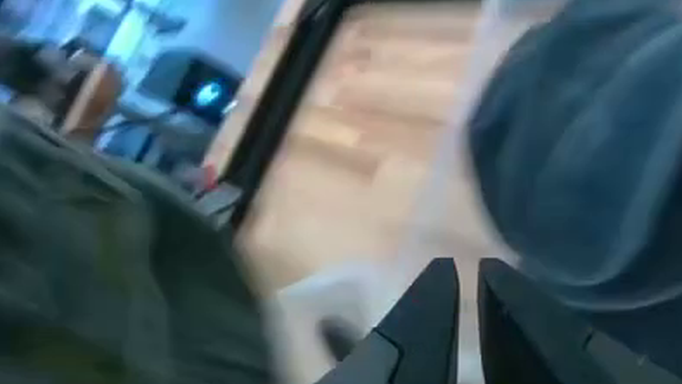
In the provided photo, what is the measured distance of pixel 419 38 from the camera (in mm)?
603

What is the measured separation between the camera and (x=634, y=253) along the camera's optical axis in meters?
0.208

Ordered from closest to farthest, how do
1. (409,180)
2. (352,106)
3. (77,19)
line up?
(409,180), (352,106), (77,19)

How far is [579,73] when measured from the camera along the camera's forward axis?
9.40 inches

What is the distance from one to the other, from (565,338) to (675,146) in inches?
6.42

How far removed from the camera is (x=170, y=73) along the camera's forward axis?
2539 mm

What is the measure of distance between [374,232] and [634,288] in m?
0.329

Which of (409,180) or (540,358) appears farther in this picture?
(409,180)

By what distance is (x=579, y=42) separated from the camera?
0.801 feet

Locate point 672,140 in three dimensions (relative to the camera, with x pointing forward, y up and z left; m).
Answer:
(0.196, 0.019, -0.125)

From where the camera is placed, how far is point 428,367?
64 millimetres

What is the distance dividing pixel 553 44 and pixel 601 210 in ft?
0.275

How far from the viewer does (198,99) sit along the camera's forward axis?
2.518 m

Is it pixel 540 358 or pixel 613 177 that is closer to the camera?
pixel 540 358

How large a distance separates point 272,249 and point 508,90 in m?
0.435

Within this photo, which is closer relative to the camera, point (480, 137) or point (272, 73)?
point (480, 137)

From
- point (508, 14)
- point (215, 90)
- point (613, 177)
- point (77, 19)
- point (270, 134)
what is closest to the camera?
point (613, 177)

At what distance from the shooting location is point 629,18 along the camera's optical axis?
237mm

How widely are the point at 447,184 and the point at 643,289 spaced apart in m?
0.277

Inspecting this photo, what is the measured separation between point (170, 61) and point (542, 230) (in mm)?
2546

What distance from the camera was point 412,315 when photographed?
0.258ft

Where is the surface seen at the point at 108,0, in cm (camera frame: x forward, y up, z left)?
(422.3, 134.7, 161.3)

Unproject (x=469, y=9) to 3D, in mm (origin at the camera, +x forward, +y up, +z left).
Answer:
(560, 186, -132)
